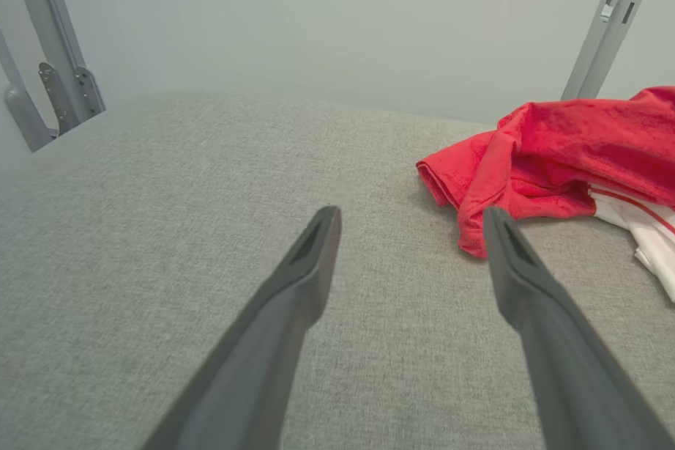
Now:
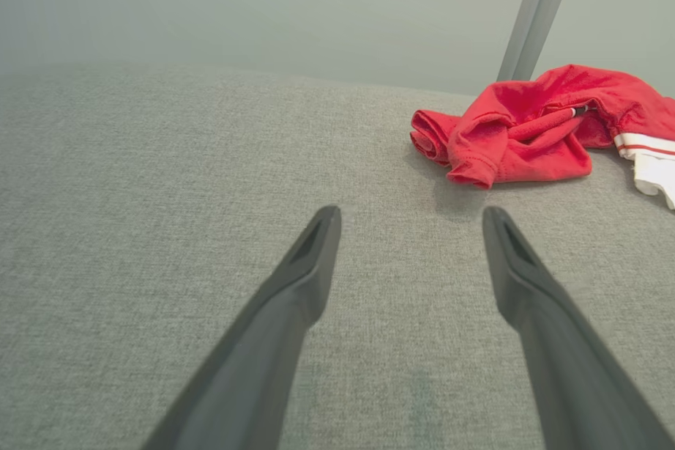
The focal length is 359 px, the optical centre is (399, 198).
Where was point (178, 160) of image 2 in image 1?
[302, 181]
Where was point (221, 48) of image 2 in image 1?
[303, 79]
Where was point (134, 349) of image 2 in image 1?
hidden
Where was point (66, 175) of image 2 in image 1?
[217, 187]
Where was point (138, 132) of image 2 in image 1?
[266, 155]
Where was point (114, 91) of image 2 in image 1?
[239, 119]
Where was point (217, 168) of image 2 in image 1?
[335, 189]
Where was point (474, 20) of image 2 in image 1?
[536, 61]
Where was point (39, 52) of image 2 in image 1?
[148, 76]
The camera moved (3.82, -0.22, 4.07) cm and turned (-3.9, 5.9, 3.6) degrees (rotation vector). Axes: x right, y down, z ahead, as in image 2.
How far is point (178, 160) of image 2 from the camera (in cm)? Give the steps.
Match in image 1: (302, 181)
Lens distortion: small
Without the rotation = (302, 181) rotated by (3.9, -5.9, -3.6) degrees = (259, 163)
Shift in x = 259 - 178 = 81 px
Pixels from centre = 259 - 399 = -140 px
Depth = (focal length × move right - pixels from centre × move ahead) / shift = (359 × 3.82 - (-140) × 4.07) / 81 = (1371.38 - (-569.8)) / 81 = 1941.18 / 81 = 24.0 cm
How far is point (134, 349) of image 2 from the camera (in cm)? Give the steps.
Match in image 1: hidden, so can't triangulate
Estimated depth ≈ 14.3 cm
